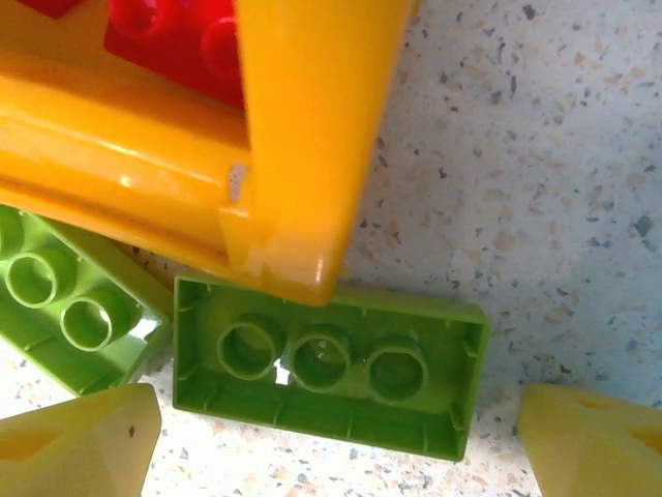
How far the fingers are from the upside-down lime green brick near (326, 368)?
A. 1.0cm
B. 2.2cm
A
